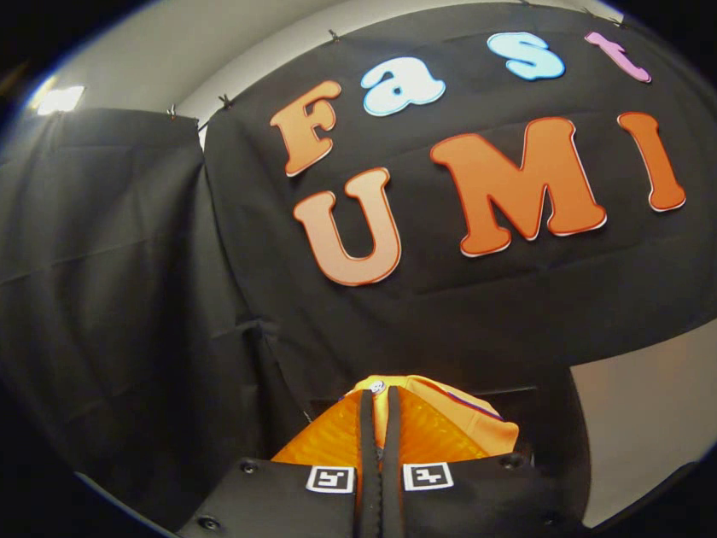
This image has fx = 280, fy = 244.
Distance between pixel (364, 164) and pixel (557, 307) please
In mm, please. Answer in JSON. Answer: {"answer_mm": 697}
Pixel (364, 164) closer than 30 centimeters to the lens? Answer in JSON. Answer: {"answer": false}
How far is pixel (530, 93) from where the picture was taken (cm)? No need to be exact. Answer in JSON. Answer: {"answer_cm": 51}
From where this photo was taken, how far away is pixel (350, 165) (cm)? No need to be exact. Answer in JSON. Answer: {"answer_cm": 78}
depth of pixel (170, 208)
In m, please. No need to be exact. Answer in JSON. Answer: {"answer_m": 0.84}
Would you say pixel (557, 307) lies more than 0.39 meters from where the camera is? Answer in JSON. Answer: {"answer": true}
